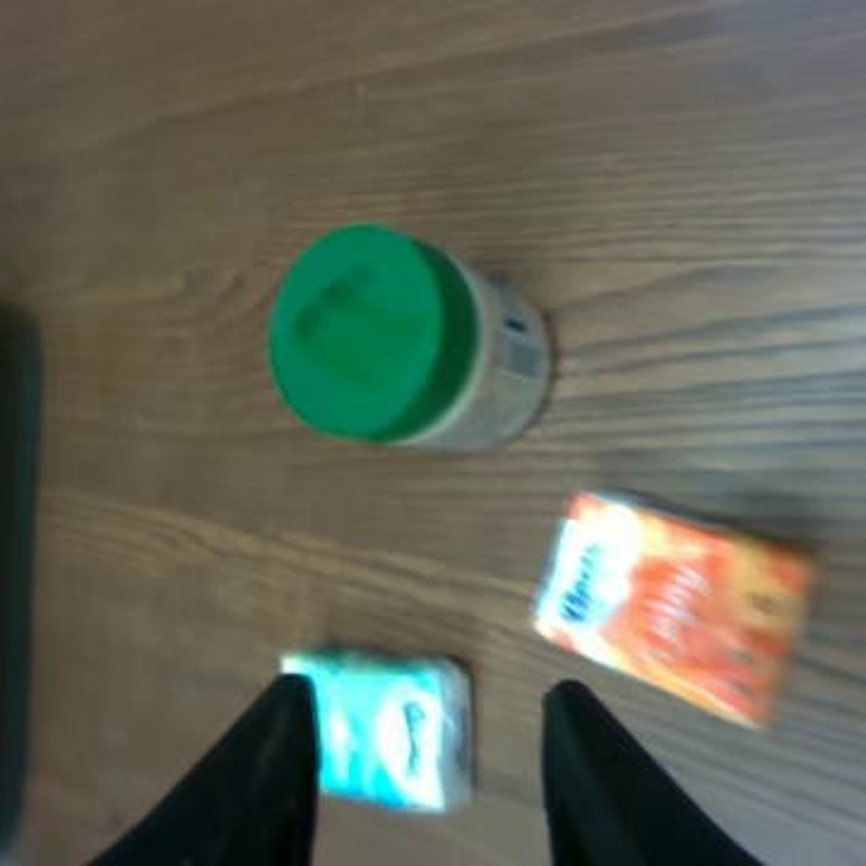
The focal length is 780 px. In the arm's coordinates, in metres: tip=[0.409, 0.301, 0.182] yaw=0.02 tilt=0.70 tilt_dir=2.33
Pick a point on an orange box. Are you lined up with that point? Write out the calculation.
Orange box: at (672, 602)
Going straight down, the gripper lands at: (705, 581)
Error right in the picture: about -0.009 m
Error up in the picture: about -0.007 m
Picture right, in the arm's axes = (cos(yaw), sin(yaw)) = (cos(0.02), sin(0.02)) = (1.000, 0.020)
Picture up, in the arm's axes = (-sin(yaw), cos(yaw)) = (-0.020, 1.000)
Move = error right * picture right + error up * picture up = -0.009 * (1.000, 0.020) + (-0.007) * (-0.020, 1.000) = (-0.009, -0.007) m
Target = tip + move = (0.409, 0.301) + (-0.009, -0.007) = (0.400, 0.294) m
Length of the move = sqrt((-0.009)^2 + (-0.007)^2) = 0.011 m
Lined up (within 0.02 m)? 0.011 < 0.02, so yes
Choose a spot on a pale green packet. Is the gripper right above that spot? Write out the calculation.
Pale green packet: at (393, 701)
Going straight down, the gripper lands at: (705, 581)
Error right in the picture: about -0.111 m
Error up in the picture: about -0.051 m
Picture right, in the arm's axes = (cos(yaw), sin(yaw)) = (cos(0.02), sin(0.02)) = (1.000, 0.020)
Picture up, in the arm's axes = (-sin(yaw), cos(yaw)) = (-0.020, 1.000)
Move = error right * picture right + error up * picture up = -0.111 * (1.000, 0.020) + (-0.051) * (-0.020, 1.000) = (-0.110, -0.053) m
Target = tip + move = (0.409, 0.301) + (-0.110, -0.053) = (0.299, 0.248) m
Length of the move = sqrt((-0.110)^2 + (-0.053)^2) = 0.122 m
Lined up (within 0.02 m)? 0.122 >= 0.02, so no
